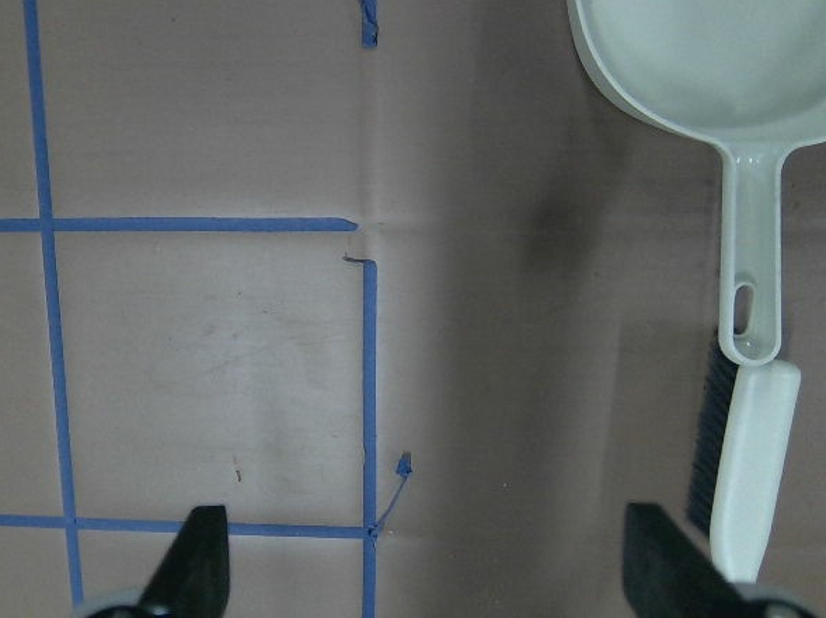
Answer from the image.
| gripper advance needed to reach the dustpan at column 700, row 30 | 11.8in. |
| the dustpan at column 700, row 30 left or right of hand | Right. |
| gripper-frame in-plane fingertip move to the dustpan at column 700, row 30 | 7.9in to the right and 7.7in up. |
